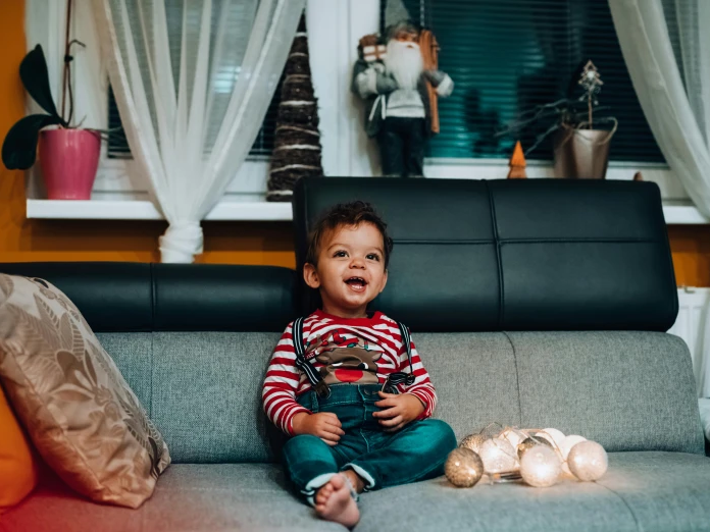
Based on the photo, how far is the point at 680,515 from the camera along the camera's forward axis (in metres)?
1.37

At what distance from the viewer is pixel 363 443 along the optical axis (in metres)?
1.65

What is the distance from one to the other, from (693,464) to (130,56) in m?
1.86

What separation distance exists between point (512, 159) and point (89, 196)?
53.1 inches

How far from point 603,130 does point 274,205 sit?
1119 mm

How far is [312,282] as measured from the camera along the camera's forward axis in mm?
1858

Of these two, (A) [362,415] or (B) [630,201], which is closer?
(A) [362,415]

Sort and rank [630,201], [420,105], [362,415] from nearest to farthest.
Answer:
[362,415]
[630,201]
[420,105]

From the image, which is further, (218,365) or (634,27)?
(634,27)

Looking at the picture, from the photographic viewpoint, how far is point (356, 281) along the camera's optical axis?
1805mm

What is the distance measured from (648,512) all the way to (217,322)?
3.37 ft

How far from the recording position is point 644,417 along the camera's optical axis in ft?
6.32

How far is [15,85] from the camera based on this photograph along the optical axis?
2.41 m

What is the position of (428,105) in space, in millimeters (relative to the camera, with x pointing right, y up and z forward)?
(240, 521, 2528)

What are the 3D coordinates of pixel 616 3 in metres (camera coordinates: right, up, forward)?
(0.88, 0.88, 2.63)

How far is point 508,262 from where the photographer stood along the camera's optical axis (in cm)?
200

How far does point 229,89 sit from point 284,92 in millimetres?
189

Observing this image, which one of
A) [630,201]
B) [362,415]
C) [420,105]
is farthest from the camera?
[420,105]

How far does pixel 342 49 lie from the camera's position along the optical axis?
2658 mm

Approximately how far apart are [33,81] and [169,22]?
0.44m

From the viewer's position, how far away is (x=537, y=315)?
1.99 m

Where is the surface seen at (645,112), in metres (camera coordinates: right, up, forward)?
(0.98, 0.52, 2.64)

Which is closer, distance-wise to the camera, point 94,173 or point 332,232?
point 332,232
